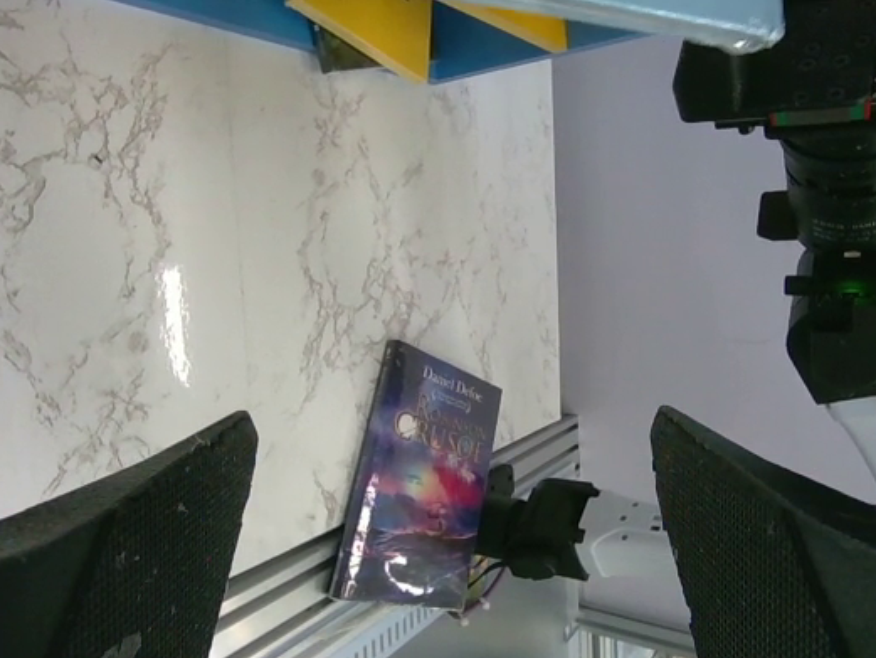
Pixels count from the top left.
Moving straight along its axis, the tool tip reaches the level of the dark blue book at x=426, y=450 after 9 inches.
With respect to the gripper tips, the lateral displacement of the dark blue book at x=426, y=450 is 1 inch to the left.
